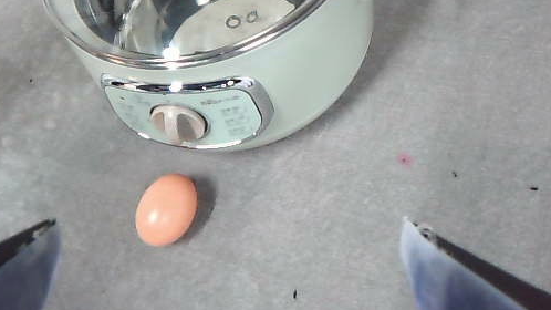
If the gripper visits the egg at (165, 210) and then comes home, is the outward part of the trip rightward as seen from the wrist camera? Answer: No.
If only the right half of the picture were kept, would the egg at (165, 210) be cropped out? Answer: Yes.
